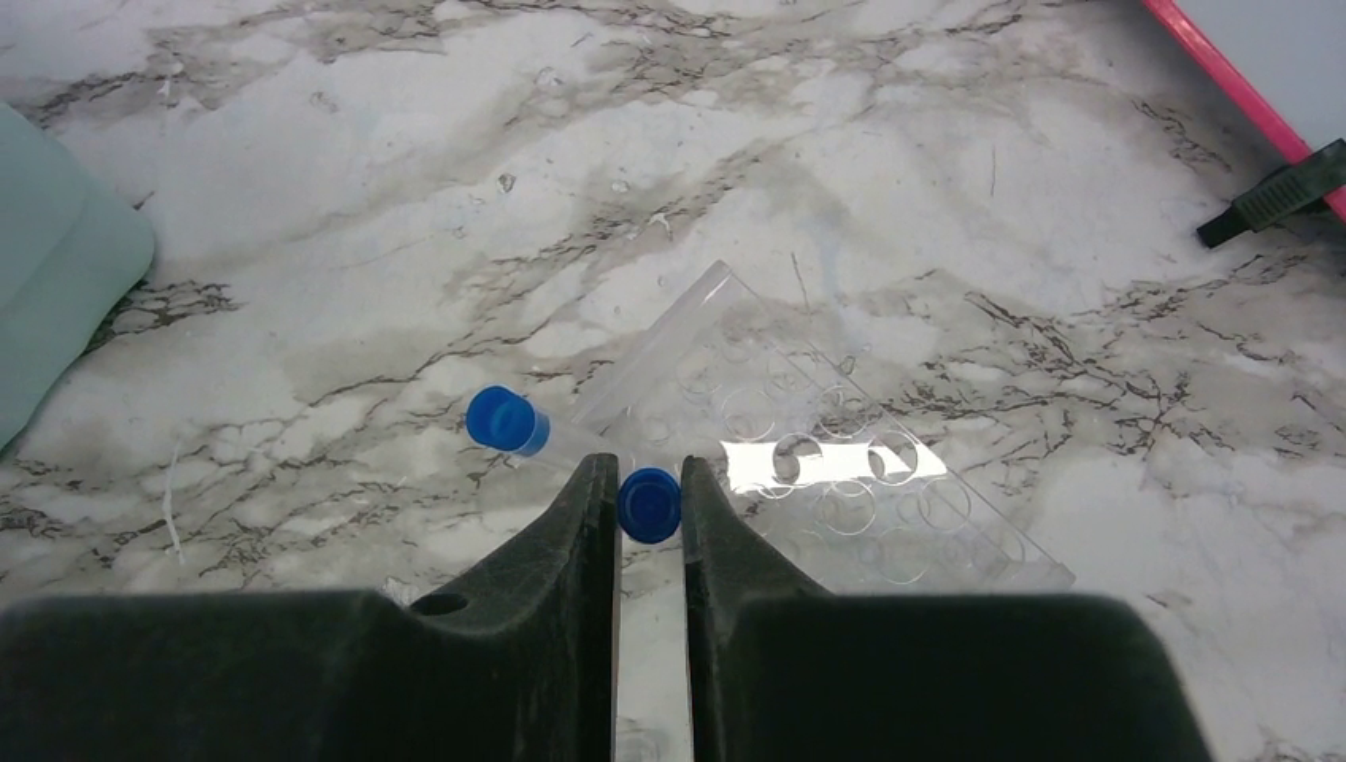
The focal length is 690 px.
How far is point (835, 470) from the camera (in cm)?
22.5
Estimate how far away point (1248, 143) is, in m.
0.250
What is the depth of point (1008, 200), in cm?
24.6
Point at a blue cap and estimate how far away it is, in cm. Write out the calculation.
Position in the image: (651, 492)
Edges: (649, 467), (649, 543)
Size in pixels = 543 - 467 = 76 px
True size ≈ 1.4 cm
Distance from the camera = focal length · true size / size in pixels = 690 · 1.4 / 76 = 12.7 cm
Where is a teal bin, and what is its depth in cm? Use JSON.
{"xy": [76, 238], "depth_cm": 20.6}
